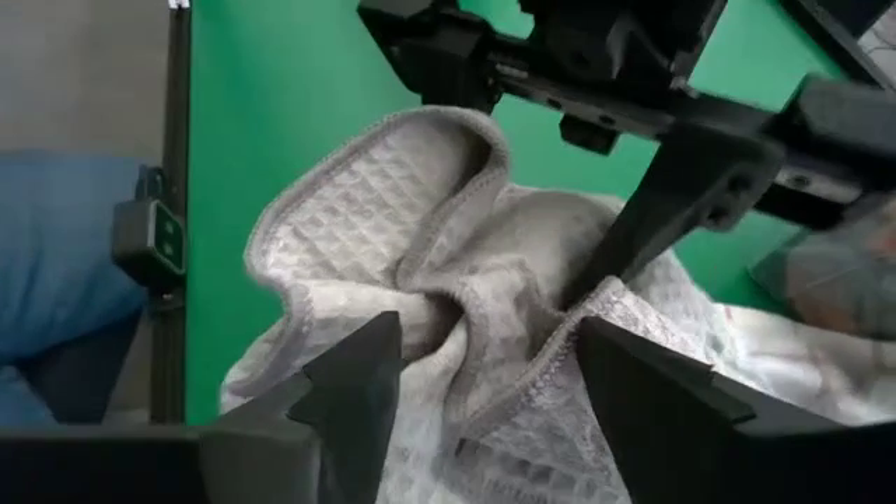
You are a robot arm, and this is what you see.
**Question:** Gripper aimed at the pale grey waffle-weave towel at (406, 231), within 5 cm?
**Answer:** yes

